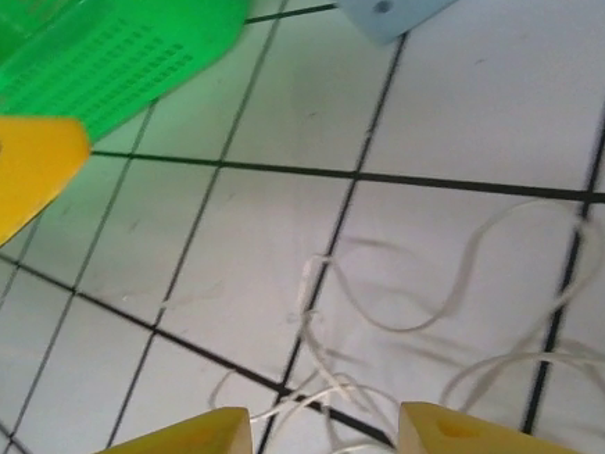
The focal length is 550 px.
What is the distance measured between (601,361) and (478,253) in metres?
0.056

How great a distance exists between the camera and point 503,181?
0.672ft

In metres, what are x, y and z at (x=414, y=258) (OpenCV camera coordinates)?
(0.044, 0.013, 0.217)

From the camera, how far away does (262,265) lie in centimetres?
26.7

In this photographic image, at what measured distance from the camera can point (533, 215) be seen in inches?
7.60

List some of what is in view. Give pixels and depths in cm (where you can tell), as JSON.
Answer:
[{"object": "cables", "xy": [326, 374]}, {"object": "green tray", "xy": [75, 18], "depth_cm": 27.7}]

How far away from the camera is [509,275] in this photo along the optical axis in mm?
190

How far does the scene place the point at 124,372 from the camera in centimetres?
30.3

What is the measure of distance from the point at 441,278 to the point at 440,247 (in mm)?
12

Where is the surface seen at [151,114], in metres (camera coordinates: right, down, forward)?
(-0.106, -0.079, 0.389)

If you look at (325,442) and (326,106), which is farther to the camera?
(326,106)

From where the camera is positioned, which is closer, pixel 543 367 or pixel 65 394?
pixel 543 367

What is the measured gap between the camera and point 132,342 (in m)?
0.309

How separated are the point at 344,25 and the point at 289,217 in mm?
110

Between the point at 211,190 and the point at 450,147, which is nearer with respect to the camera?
the point at 450,147

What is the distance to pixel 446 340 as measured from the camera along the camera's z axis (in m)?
0.196

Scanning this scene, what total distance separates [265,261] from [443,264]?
92 mm

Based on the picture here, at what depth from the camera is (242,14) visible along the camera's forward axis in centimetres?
34.5
